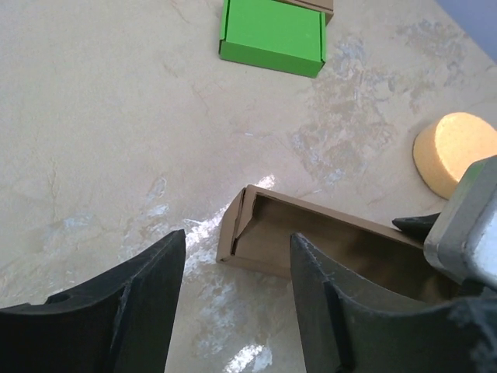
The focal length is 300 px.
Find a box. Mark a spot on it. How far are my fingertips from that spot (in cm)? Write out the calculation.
Where the fingertips would meet: pixel (236, 239), depth ≈ 14.8 cm
Box: pixel (269, 34), depth ≈ 35.8 cm
Forward = object depth - fingertip depth = 35.8 - 14.8 = 21.0 cm
Right of the fingertips ≈ 2.8 cm
Down from the fingertips ≈ -20.8 cm
Distance = sqrt(forward^2 + right^2 + down^2) = sqrt(21.0^2 + 2.8^2 + (-20.8)^2) = 29.7 cm
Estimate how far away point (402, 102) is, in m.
0.407
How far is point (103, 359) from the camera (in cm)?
6.7
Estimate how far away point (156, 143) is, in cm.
31.3
